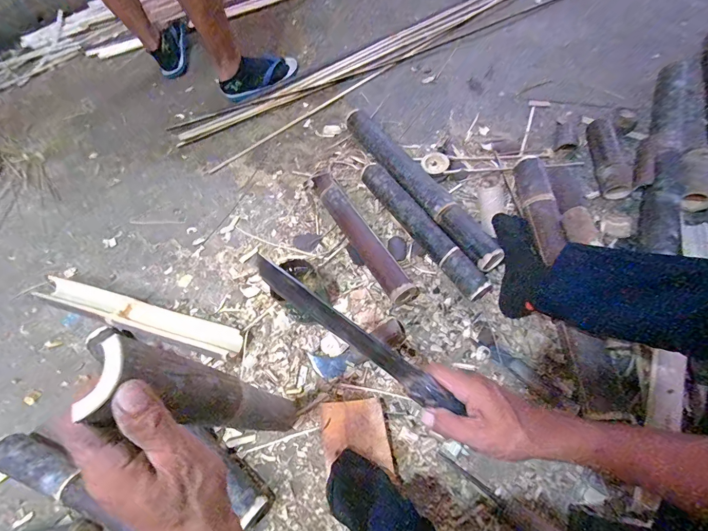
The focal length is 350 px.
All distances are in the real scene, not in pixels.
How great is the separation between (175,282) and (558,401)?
0.844 metres

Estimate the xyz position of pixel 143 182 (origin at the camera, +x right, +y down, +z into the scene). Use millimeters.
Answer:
(-596, -235, 993)

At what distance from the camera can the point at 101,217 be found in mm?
949

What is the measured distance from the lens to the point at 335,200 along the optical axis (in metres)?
0.861

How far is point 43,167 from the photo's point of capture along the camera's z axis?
1.046m

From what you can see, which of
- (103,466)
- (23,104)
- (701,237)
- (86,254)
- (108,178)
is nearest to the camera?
(103,466)

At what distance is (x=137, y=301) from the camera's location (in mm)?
775

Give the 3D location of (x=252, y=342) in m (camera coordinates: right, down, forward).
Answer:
(-0.217, 0.165, 0.752)

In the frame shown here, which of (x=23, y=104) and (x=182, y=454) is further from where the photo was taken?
(x=23, y=104)

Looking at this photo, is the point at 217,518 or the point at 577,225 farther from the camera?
the point at 577,225

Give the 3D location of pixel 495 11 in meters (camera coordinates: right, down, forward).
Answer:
(0.518, -0.930, 1.276)

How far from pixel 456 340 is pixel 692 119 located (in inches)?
31.49

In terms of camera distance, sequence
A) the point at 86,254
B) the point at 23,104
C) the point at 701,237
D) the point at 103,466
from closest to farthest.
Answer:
the point at 103,466, the point at 701,237, the point at 86,254, the point at 23,104

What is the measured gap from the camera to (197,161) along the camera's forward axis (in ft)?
3.348

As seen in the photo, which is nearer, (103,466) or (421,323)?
(103,466)

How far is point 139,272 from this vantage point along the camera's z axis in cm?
85.3

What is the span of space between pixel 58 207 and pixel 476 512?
123.5 centimetres

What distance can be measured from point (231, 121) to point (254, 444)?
0.904m

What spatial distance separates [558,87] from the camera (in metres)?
1.192

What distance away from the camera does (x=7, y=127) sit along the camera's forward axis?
3.680 ft

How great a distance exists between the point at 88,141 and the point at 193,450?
1226 millimetres

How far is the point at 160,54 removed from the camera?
1185 mm

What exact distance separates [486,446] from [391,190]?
2.033 feet
